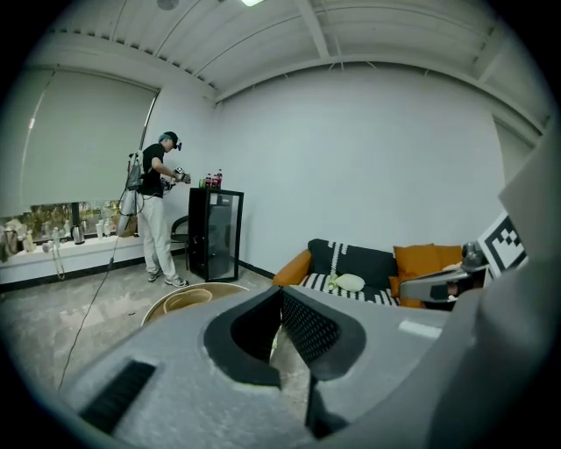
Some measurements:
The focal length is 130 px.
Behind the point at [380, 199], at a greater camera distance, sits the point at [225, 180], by eighty-four centimetres.
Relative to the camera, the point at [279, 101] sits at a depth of one hundred thirty-six centimetres.
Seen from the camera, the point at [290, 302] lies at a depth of nine centimetres.
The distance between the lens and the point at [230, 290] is seventy-one centimetres.
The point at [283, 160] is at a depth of one hundred thirty-nine centimetres.
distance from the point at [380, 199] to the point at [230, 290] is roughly one hundred thirty-five centimetres
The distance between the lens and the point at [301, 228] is one hundred thirty-four centimetres.
